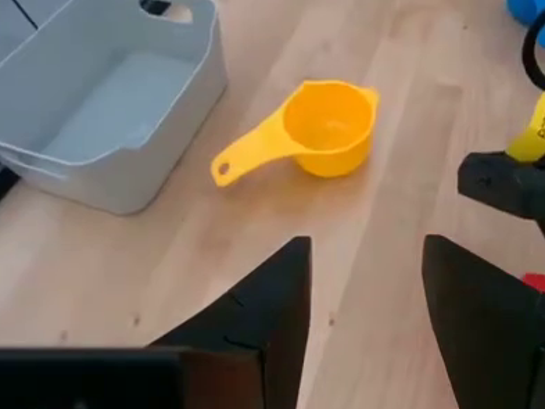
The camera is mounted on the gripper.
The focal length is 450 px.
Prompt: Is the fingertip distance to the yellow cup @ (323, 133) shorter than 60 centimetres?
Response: yes

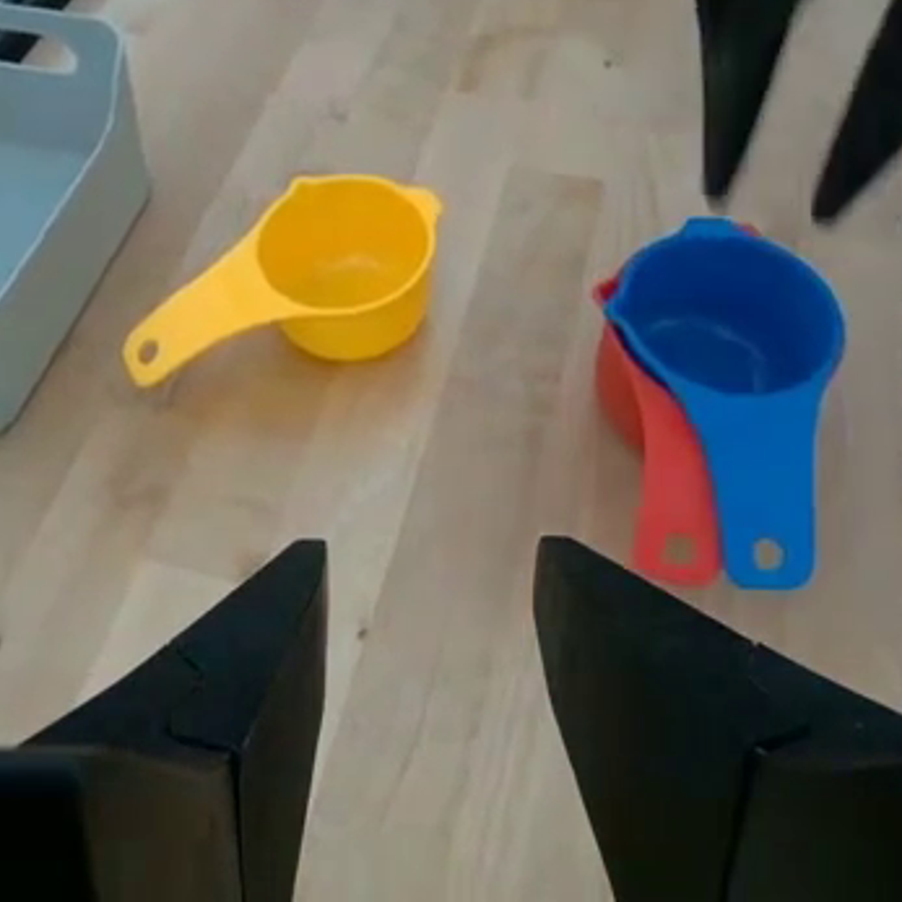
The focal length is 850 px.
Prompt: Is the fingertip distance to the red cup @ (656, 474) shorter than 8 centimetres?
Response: no

